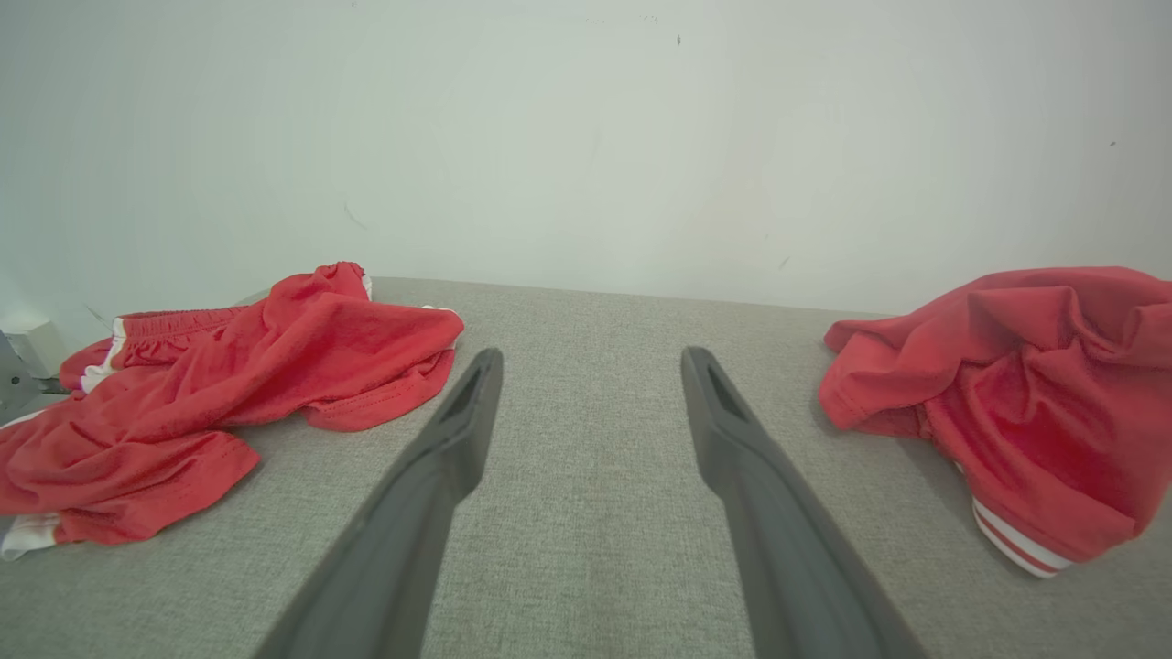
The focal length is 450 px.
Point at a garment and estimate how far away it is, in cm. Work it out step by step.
Location: (1019, 372)
Edges: (995, 275), (995, 544)
Size in pixels = 544 − 275 = 269 px
Actual size ≈ 14.5 cm
Distance = focal length × actual size / size in pixels = 450 × 14.5 / 269 = 24.3 cm
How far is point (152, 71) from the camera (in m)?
0.512
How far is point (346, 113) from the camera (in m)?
0.533
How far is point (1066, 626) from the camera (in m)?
0.185
